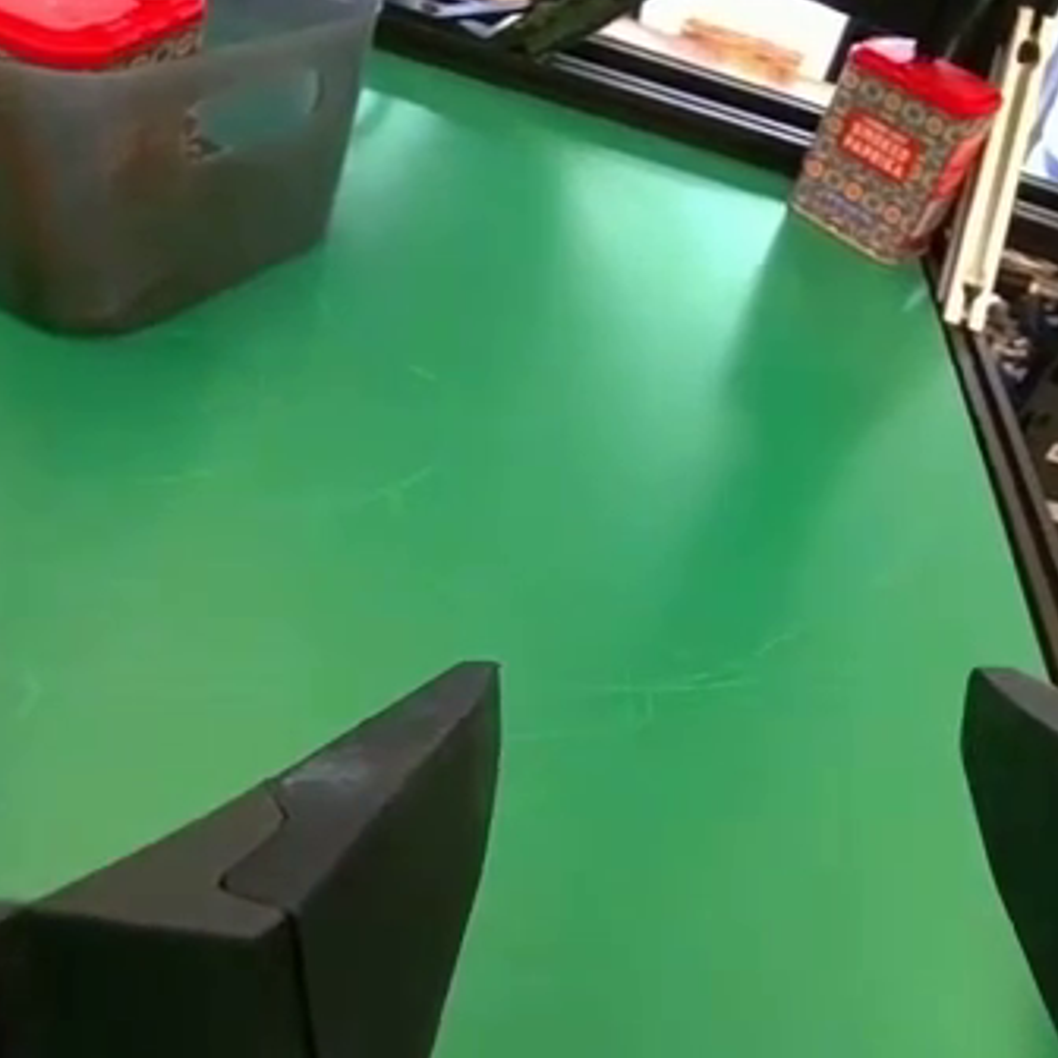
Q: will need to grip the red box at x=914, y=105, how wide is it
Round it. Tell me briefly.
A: To fit around the red box at x=914, y=105, the fingers should spread 3 in.
